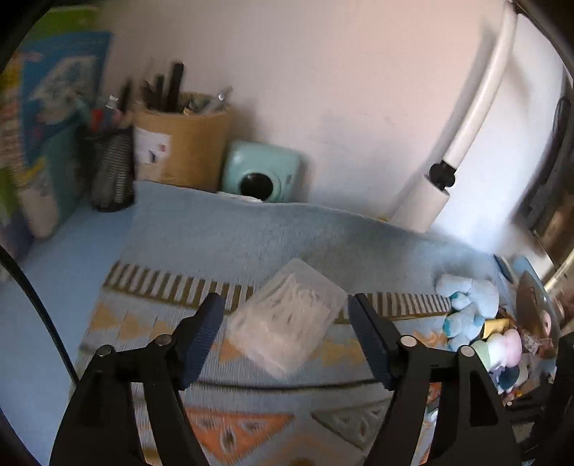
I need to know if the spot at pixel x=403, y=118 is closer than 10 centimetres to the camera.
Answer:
No
